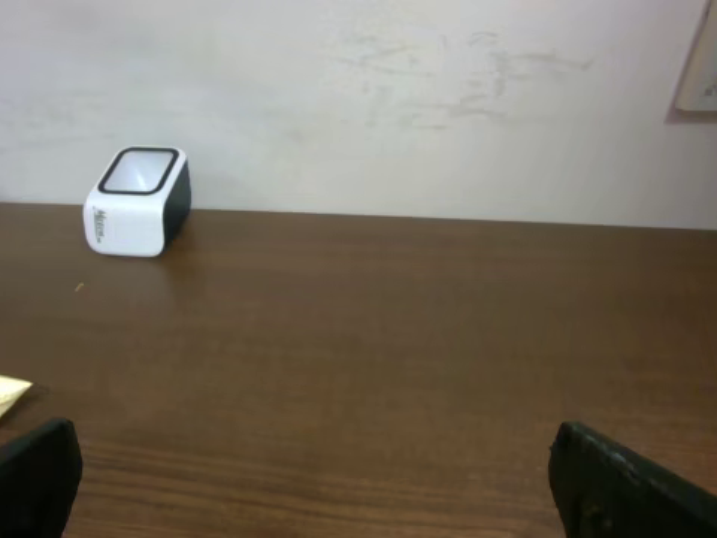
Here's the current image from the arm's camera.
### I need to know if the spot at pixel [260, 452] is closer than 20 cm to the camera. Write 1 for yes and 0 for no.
0

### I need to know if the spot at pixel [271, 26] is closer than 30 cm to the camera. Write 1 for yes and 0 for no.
0

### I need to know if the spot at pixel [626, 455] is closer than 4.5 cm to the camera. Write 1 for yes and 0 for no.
0

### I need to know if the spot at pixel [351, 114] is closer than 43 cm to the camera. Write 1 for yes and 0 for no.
0

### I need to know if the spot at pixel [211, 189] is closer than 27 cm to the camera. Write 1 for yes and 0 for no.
0

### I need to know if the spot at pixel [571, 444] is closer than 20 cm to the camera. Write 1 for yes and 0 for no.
1

